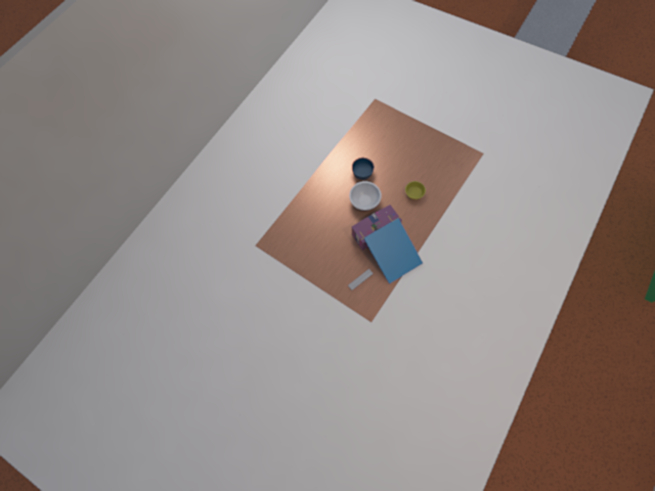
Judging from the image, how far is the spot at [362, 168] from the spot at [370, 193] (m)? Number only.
0.092
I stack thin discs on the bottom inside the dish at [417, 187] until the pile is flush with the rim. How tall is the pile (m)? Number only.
0.016
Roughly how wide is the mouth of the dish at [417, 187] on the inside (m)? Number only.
0.053
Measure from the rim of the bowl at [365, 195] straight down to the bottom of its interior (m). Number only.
0.027
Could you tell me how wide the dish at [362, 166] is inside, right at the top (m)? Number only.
0.064
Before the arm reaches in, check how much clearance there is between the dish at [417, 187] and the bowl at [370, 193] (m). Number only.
0.072
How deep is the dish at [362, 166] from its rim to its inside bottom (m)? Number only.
0.023
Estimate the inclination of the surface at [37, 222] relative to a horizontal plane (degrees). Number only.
90
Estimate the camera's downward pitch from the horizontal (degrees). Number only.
67
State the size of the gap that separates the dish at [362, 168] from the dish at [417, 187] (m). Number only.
0.103
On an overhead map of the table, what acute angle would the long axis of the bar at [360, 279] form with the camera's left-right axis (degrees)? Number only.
38
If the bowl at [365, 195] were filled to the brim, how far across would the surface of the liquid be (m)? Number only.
0.081
